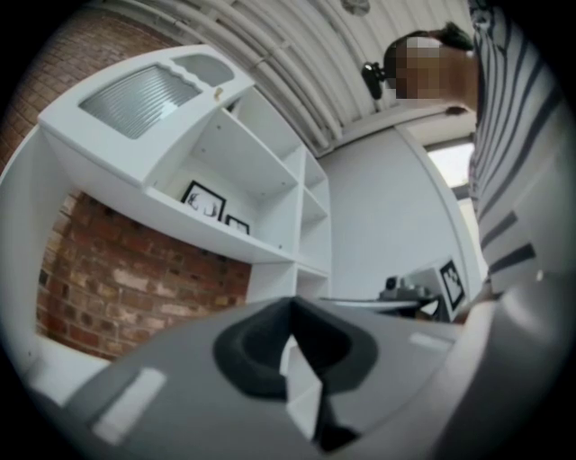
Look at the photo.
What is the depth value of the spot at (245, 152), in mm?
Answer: About 423 mm.
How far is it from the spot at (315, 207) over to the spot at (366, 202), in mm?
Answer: About 643 mm.
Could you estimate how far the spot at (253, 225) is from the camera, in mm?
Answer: About 612 mm.
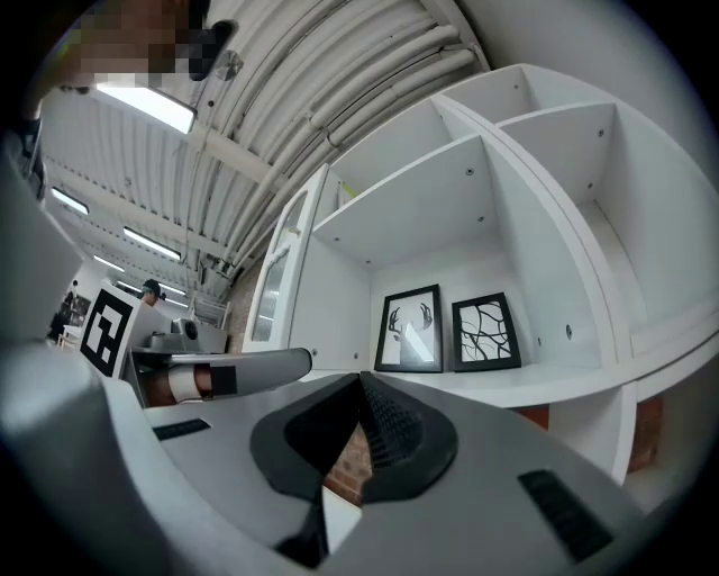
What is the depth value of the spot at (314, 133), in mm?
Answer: About 877 mm.
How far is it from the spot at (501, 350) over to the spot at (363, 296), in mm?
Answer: About 361 mm.
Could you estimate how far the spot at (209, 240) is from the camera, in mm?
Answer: About 2326 mm.
